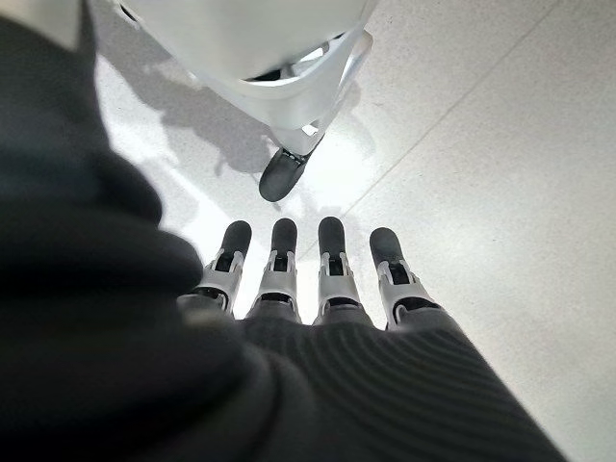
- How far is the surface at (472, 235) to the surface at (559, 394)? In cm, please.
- Roughly 50 centimetres.
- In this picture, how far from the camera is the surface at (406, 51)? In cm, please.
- Roughly 50 centimetres.
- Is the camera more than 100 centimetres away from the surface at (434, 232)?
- Nope.
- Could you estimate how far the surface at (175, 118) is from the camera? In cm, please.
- Roughly 54 centimetres.
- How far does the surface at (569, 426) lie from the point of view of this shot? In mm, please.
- Roughly 706 millimetres.
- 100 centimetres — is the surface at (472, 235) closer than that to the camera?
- Yep.
